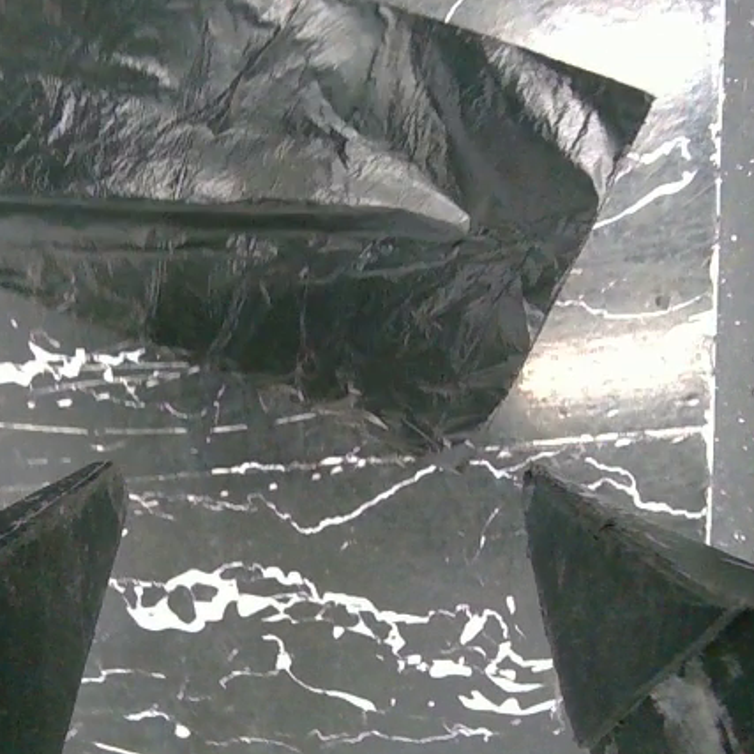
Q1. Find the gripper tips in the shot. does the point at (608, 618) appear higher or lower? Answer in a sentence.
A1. In the shot, the point at (608, 618) appears lower than the gripper tips.

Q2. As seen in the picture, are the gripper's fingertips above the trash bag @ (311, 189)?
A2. No.

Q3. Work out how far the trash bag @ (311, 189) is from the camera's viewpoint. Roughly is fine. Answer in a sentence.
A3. In this image, the depth of the trash bag @ (311, 189) is roughly 20 centimeters.

